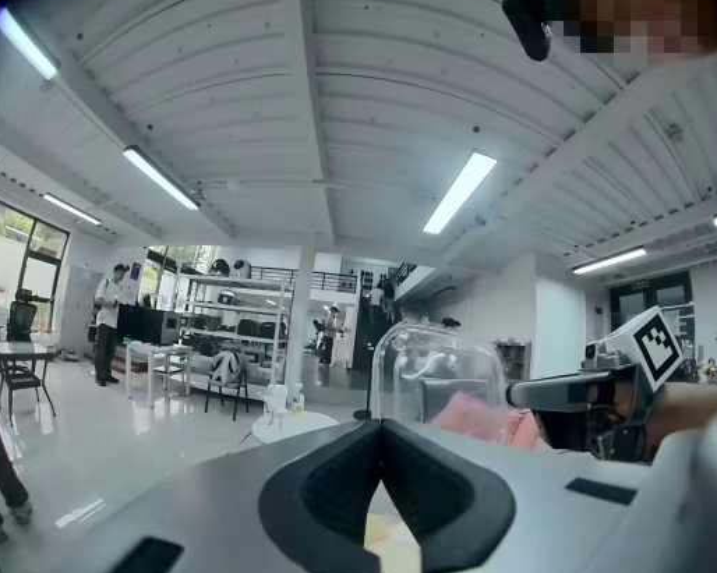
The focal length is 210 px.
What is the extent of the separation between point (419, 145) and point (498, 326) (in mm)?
3160

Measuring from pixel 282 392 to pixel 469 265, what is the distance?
3736 millimetres

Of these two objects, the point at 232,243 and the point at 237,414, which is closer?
the point at 237,414

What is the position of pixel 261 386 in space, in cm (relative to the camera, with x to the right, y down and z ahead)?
(-158.2, 156.5, 300.3)

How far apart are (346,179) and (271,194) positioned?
1.09m

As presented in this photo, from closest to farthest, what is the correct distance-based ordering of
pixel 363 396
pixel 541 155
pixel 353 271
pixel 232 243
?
1. pixel 541 155
2. pixel 363 396
3. pixel 232 243
4. pixel 353 271

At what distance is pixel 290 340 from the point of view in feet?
10.62

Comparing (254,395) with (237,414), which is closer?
(237,414)

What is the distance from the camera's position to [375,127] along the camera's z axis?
5.292 feet

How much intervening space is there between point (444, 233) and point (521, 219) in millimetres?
1134

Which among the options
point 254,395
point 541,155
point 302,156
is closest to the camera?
point 541,155

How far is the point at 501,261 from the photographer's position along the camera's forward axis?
3.42 m

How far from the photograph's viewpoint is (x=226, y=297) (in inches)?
123.32

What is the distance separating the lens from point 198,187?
8.135 feet

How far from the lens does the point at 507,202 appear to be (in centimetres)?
198.6

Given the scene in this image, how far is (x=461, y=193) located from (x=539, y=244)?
2177 millimetres

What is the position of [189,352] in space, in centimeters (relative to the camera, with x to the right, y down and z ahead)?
(-258.0, 90.7, 264.9)

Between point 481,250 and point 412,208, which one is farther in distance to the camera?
point 481,250

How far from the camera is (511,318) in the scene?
117.76 inches

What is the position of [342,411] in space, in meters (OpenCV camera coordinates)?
(-0.272, 1.900, 2.863)

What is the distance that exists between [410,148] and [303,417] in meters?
2.34

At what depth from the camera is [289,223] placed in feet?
11.29

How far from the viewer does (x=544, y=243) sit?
2578mm
